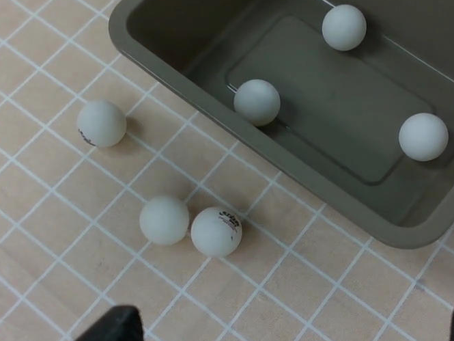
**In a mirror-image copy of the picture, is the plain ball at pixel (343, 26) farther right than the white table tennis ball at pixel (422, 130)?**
yes

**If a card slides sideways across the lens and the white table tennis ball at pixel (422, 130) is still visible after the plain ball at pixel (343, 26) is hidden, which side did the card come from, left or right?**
left

